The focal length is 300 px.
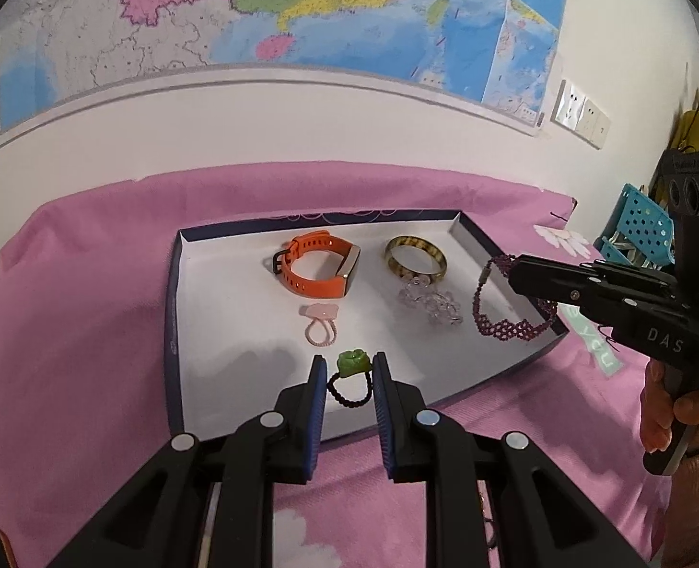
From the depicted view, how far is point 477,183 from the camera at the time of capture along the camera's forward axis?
0.402 metres

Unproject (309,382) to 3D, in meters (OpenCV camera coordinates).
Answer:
(-0.014, 0.035, 0.101)

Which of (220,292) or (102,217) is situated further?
(102,217)

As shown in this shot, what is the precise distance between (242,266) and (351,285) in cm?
9.3

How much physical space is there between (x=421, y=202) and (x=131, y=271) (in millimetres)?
352

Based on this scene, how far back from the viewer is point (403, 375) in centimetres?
19.2

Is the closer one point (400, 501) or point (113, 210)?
point (400, 501)

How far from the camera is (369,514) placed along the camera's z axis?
12.2 centimetres

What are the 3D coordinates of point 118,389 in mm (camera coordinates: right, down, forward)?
(-150, 68, 139)

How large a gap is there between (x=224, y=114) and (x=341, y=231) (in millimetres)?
178

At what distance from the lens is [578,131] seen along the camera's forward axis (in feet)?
1.298

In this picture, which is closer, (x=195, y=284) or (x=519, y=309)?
(x=195, y=284)

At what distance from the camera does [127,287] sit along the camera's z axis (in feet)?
0.652

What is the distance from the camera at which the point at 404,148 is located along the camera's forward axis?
34.9 cm

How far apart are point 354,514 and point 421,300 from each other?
0.173m

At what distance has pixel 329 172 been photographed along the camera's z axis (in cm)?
32.2

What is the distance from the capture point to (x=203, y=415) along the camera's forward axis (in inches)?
5.66
